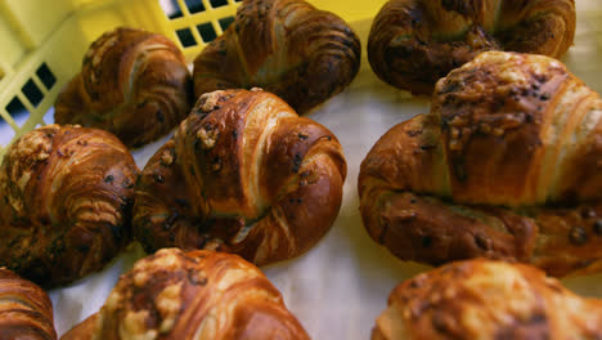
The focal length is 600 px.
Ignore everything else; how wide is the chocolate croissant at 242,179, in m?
0.125 metres.
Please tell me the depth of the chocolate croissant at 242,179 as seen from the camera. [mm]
347 millimetres.
